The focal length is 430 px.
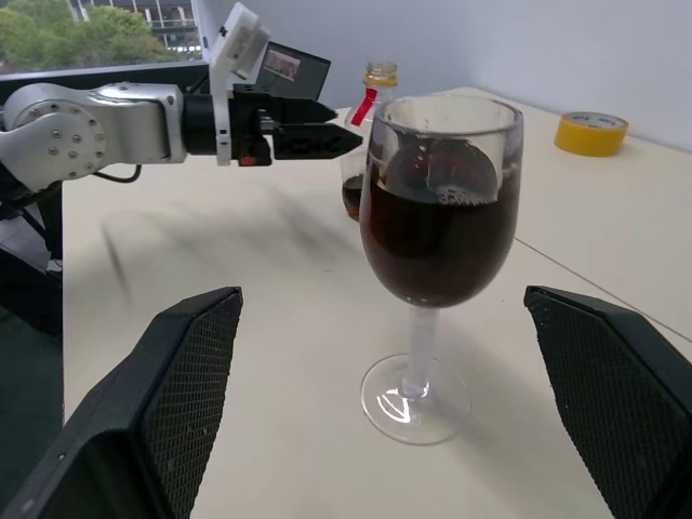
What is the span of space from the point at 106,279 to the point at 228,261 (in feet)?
0.33

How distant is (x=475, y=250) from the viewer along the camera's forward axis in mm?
169

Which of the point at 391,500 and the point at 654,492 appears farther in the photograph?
the point at 391,500

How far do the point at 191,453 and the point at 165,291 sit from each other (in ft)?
0.99

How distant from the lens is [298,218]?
436mm

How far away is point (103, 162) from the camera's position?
1.086ft

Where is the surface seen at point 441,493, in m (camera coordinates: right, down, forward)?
(0.051, 0.116, 0.212)

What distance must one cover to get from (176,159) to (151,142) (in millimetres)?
26

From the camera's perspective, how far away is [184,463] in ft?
0.23

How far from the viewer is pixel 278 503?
0.686ft

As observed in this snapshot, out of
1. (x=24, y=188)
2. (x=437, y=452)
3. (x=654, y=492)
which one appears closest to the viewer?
(x=654, y=492)

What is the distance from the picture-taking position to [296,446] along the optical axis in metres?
0.23

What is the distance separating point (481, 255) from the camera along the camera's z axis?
0.563 ft

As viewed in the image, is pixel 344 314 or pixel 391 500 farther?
pixel 344 314

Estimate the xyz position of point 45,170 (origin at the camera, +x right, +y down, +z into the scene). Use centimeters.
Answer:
(-21.4, -6.7, 30.8)

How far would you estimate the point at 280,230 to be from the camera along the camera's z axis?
16.37 inches

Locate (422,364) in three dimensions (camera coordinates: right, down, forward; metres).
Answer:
(0.049, 0.061, 0.250)

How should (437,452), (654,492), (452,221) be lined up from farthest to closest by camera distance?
(437,452)
(452,221)
(654,492)

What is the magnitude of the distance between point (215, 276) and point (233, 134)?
12.0 centimetres

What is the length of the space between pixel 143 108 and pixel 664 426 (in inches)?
14.07

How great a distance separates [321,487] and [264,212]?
0.29 m

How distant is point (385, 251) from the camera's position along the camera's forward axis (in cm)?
18.1
